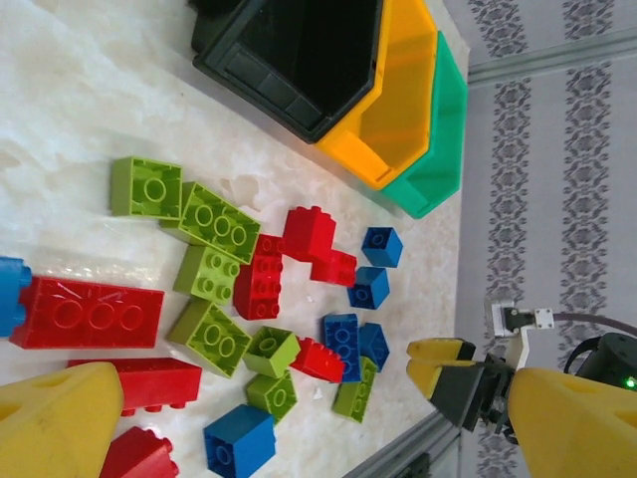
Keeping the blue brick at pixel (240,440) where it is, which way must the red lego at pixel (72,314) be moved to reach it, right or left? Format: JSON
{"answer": "right"}
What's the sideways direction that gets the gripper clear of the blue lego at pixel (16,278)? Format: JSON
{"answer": "right"}
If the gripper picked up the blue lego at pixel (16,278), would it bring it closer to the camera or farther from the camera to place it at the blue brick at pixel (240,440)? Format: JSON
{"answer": "farther"}
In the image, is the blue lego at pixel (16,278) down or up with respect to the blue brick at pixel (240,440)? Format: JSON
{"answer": "up"}
